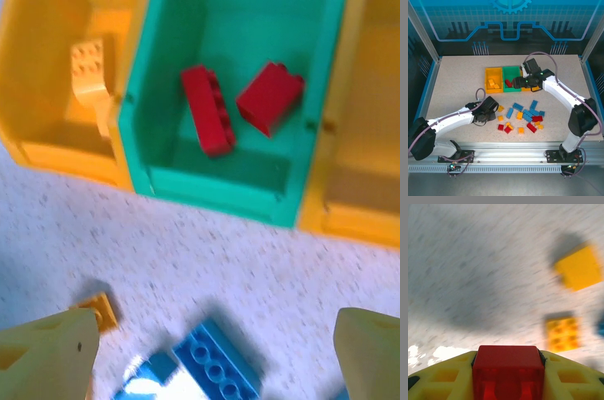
Vertical direction from the gripper axis to the blue brick at (x=222, y=370) in wrist view: Down
the blue brick at (x=222, y=370) lateral offset from jaws: Right by 0.7 cm
